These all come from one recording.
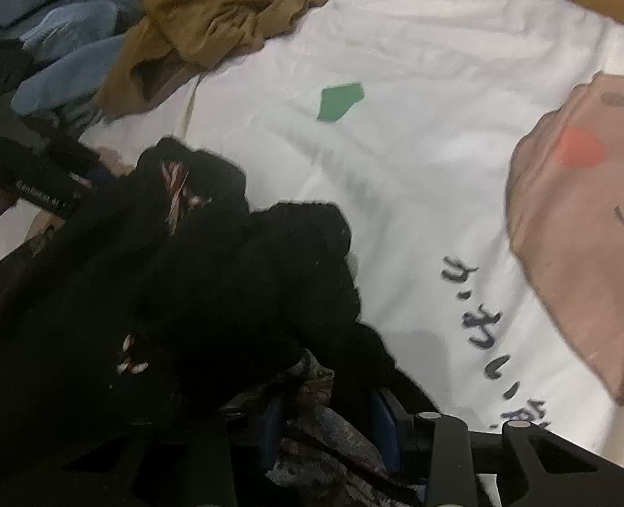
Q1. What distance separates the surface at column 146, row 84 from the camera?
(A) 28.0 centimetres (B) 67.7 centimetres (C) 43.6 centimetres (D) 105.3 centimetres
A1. (C)

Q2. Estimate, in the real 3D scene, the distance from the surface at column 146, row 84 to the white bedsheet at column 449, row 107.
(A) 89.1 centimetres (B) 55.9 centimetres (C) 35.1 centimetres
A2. (C)

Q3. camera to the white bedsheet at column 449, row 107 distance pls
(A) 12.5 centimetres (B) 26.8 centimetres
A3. (B)

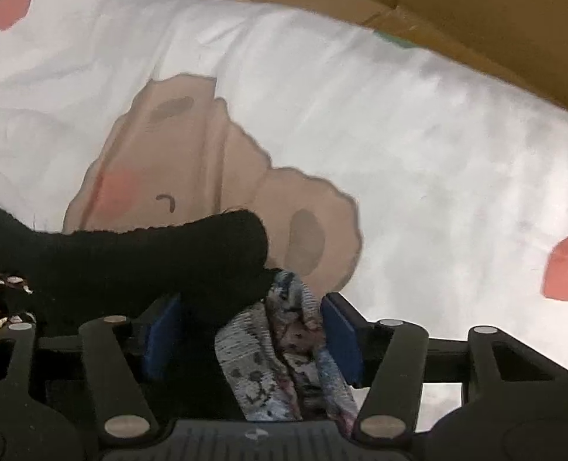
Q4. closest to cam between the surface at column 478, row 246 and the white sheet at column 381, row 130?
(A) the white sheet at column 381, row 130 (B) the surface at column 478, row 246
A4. (B)

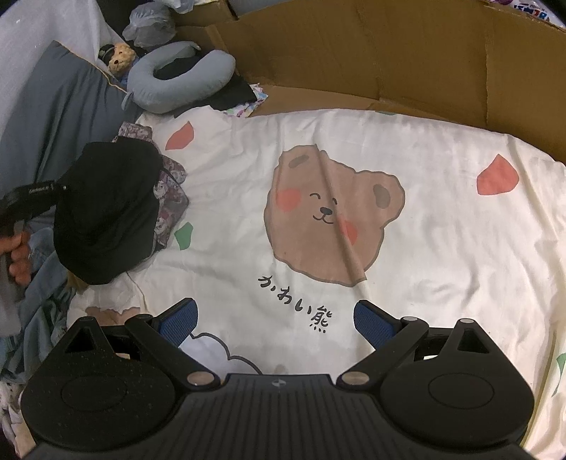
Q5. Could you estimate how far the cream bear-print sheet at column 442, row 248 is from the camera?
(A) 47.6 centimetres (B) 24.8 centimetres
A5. (B)

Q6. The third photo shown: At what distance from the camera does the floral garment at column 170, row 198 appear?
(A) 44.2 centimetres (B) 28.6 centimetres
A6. (A)

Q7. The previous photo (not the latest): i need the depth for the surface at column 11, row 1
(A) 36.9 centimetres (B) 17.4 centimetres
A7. (A)

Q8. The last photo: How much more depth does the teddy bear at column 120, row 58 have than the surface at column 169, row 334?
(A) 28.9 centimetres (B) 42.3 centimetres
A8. (B)

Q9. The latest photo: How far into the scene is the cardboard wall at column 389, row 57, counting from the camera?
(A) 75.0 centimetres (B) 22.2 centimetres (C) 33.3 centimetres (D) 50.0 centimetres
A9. (C)

